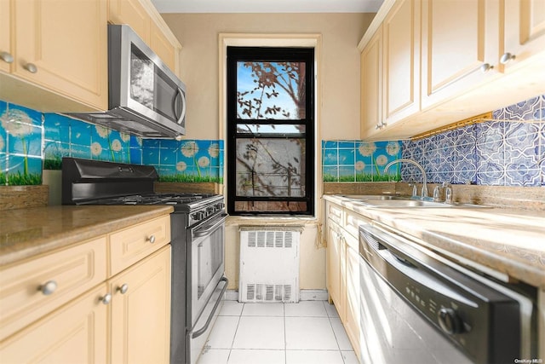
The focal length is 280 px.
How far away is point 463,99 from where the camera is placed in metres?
1.25

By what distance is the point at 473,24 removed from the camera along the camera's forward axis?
3.54 feet

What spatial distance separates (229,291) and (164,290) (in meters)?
1.21

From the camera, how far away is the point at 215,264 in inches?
79.1

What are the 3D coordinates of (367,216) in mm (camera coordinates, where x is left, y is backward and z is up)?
(-459, -1348, -165)

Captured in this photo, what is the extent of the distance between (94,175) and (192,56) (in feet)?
4.71

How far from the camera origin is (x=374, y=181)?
101 inches

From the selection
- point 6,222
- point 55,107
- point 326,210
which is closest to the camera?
point 6,222

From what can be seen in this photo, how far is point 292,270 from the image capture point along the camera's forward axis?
2443 mm

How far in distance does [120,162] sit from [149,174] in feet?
0.76

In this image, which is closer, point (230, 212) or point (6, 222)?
point (6, 222)

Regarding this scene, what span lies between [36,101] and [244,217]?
1.65 m

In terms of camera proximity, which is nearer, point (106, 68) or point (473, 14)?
point (473, 14)

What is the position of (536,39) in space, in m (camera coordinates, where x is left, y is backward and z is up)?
(-0.79, -0.84, 0.43)

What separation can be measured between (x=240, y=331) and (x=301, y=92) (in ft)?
7.00

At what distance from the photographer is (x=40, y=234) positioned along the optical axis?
73 centimetres

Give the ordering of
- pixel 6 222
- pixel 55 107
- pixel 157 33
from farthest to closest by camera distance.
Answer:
pixel 157 33 > pixel 55 107 > pixel 6 222

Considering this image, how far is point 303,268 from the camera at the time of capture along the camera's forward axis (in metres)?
2.54

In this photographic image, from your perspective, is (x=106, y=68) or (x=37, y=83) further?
(x=106, y=68)

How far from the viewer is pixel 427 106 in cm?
141

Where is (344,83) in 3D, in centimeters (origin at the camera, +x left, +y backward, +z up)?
(-65, -253, 90)

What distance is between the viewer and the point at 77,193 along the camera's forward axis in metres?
1.54

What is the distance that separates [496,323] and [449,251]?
0.66ft
